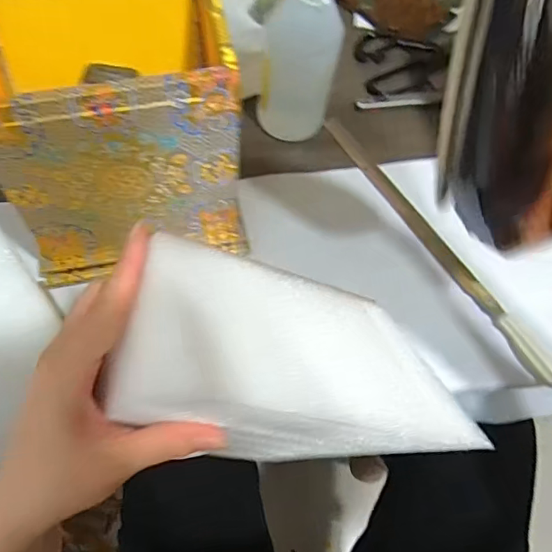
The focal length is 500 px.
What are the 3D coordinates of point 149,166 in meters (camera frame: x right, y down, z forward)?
(-0.099, -0.084, 0.392)

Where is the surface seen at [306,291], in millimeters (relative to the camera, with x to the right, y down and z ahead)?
(17, 10, 298)

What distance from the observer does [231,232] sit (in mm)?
507

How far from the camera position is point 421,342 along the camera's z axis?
20.19 inches

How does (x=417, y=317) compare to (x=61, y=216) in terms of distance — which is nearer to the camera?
(x=61, y=216)

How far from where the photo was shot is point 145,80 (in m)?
0.327

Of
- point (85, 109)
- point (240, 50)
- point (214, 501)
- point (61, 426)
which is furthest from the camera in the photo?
point (240, 50)

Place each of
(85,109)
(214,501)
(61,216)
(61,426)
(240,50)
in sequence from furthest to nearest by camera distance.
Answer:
(240,50)
(214,501)
(61,216)
(85,109)
(61,426)

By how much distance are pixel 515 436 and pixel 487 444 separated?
0.360 metres

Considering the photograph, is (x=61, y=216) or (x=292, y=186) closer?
(x=61, y=216)

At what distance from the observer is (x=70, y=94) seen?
0.316 m

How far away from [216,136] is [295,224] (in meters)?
0.195

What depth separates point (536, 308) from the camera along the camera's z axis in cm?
66.5

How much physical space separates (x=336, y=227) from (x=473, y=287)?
15.2cm

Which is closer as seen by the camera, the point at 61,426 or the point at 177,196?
the point at 61,426

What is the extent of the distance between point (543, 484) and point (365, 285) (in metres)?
0.981

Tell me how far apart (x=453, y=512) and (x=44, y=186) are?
51.4 cm

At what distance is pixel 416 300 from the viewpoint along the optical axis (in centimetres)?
52.0

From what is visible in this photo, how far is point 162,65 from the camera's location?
430 millimetres

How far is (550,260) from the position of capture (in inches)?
25.37

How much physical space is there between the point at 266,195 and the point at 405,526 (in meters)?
0.399

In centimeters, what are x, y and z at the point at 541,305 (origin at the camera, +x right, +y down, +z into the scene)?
(33.2, 4.0, 65.9)

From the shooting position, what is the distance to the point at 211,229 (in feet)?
1.613
